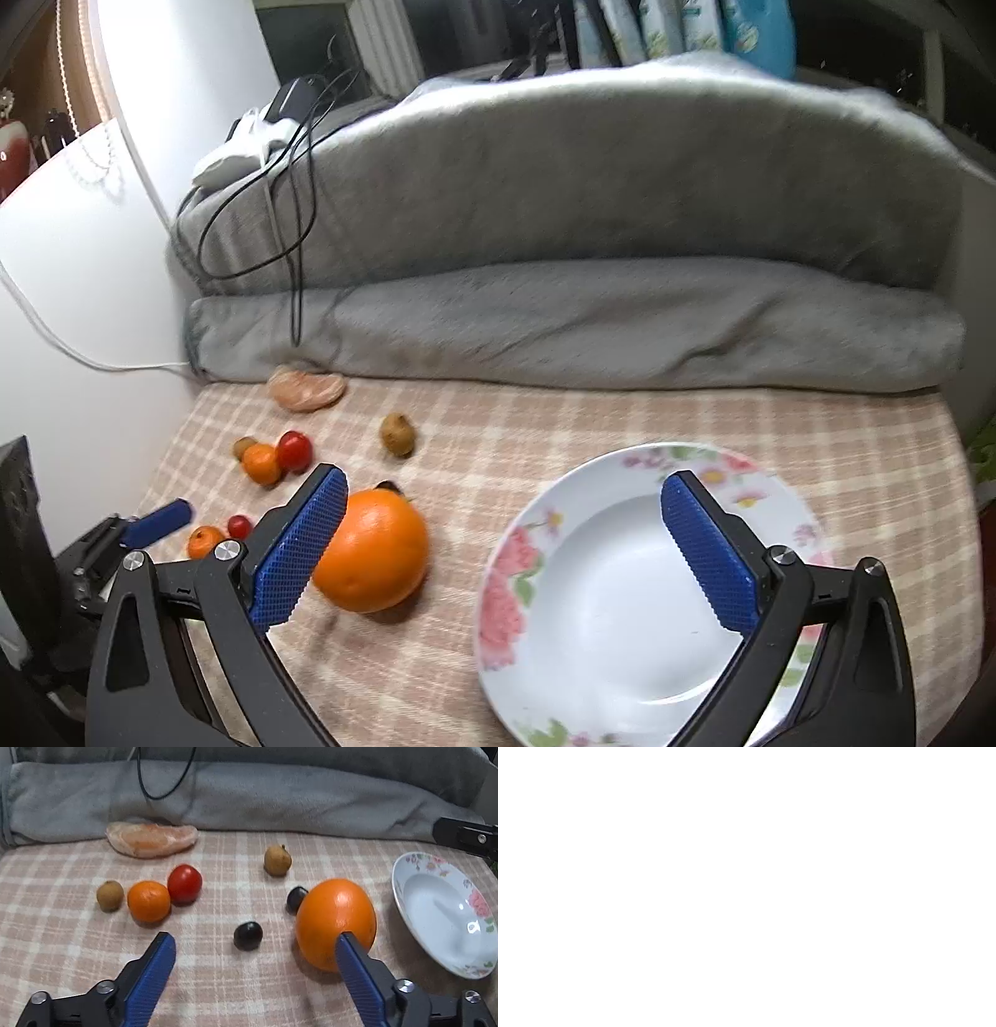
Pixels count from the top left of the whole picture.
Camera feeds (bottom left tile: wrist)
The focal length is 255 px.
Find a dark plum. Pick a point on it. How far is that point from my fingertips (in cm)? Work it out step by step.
Where the fingertips would meet: at (254, 933), depth ≈ 13.1 cm
Dark plum: at (248, 935), depth ≈ 19.0 cm
Forward = object depth - fingertip depth = 19.0 - 13.1 = 5.9 cm
Right of the fingertips ≈ -0.5 cm
Down from the fingertips ≈ 1.7 cm
Straight-line distance = sqrt(forward^2 + right^2 + down^2) = sqrt(5.9^2 + (-0.5)^2 + 1.7^2) = 6.2 cm
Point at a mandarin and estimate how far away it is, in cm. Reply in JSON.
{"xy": [148, 900], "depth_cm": 18.6}
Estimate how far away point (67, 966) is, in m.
0.151
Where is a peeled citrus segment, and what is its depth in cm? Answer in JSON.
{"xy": [151, 839], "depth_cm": 23.9}
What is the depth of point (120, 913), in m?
0.200
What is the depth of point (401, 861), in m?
0.262
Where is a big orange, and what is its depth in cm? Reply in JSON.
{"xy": [335, 921], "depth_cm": 16.4}
